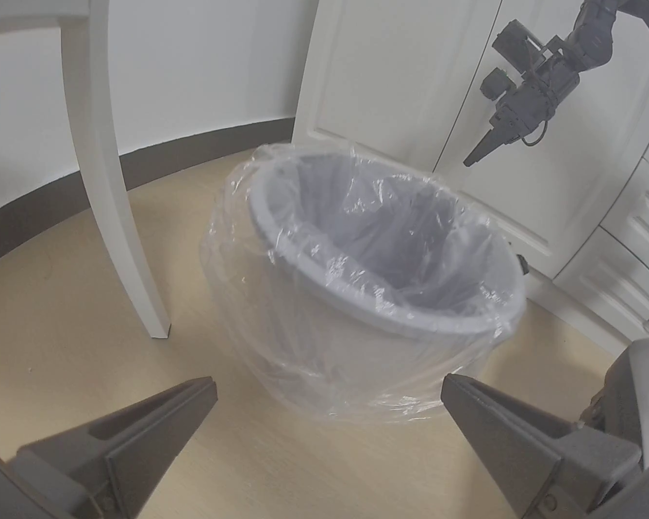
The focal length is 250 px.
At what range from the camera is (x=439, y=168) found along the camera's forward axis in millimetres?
523

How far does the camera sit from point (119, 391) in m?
0.23

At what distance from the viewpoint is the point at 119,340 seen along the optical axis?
27.4cm

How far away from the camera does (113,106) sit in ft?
1.25

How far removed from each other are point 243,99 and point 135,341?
28.91 inches

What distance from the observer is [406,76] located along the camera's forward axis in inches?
17.81

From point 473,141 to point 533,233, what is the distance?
260 mm

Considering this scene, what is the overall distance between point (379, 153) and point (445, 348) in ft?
1.85

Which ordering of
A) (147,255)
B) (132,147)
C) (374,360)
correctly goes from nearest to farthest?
1. (374,360)
2. (147,255)
3. (132,147)

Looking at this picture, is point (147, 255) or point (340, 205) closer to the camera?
point (340, 205)

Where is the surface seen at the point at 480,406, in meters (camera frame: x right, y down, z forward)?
(0.048, 0.046, 0.063)

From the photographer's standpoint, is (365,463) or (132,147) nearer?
(365,463)

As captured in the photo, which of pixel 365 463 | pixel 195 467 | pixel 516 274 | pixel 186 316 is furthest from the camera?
pixel 186 316

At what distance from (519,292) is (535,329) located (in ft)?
1.69

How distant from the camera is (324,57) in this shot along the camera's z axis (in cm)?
51.0

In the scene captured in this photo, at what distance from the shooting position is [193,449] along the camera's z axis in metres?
0.21

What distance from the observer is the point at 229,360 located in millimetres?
302

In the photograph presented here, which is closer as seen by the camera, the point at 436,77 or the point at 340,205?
the point at 340,205

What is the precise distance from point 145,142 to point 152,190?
0.12 metres

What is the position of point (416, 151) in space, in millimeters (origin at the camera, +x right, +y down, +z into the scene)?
(212, -250, 530)

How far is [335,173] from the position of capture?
0.818ft

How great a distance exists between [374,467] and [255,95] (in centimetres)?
95.9

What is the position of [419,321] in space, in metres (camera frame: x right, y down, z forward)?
(0.043, 0.028, 0.108)
